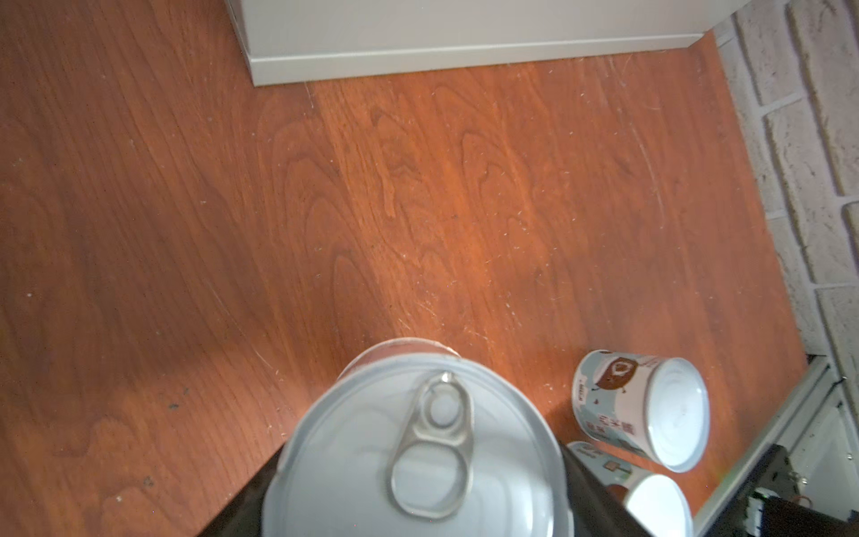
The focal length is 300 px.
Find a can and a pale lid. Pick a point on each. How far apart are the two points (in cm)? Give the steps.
Can: pixel (639, 398), depth ≈ 21.4 cm
Pale lid: pixel (329, 495), depth ≈ 6.9 cm
Offset in the image plane ≈ 17.9 cm
Depth offset = 21.4 − 6.9 = 14.5 cm
Distance = √(offset in the image plane² + depth offset²) = √(17.9² + 14.5²) = 23.0 cm
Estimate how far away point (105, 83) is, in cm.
15.9
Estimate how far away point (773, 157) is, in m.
0.455
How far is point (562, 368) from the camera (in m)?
0.263
